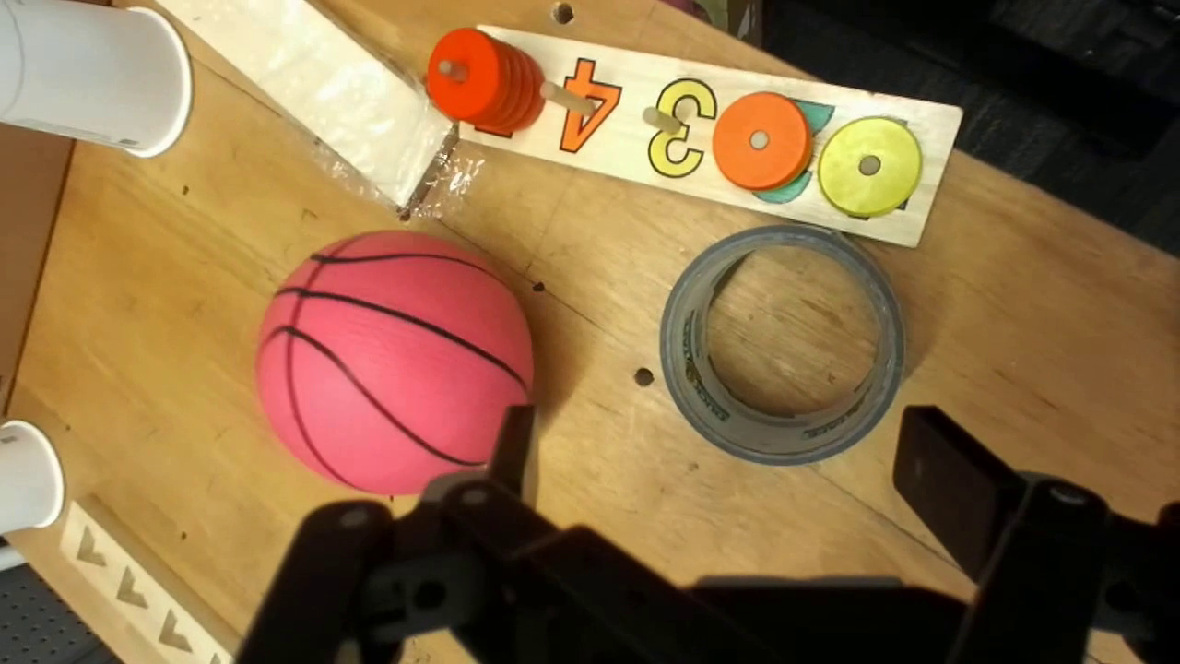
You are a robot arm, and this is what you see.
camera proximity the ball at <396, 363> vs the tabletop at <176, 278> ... The ball
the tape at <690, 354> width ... 3.5 in
